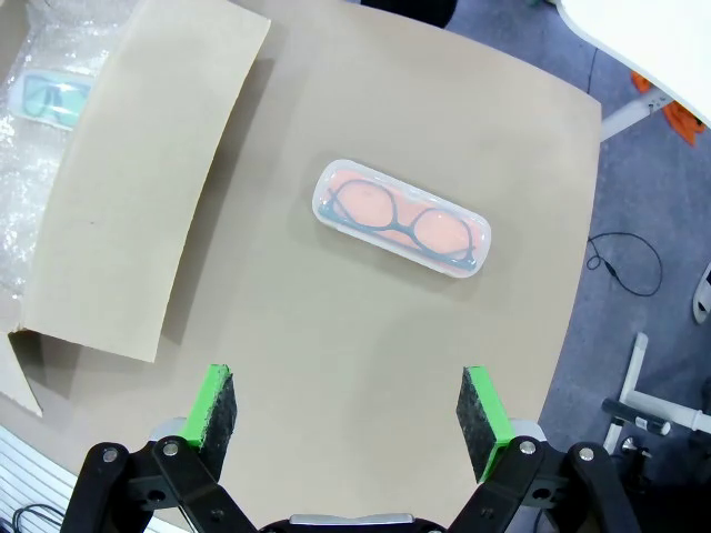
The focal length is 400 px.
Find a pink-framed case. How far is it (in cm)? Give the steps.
Pixel: (402, 232)
Edges: (317, 184), (486, 254)
Span in the image = sqrt((486 - 317)^2 + (254 - 184)^2) = 183 px
Physical span: about 16.7 cm
Depth = focal length * physical span / span in the image = 400 * 16.7 / 183 = 36.5 cm
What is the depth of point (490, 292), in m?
0.371
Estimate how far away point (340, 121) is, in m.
0.372
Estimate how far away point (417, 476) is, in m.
0.360
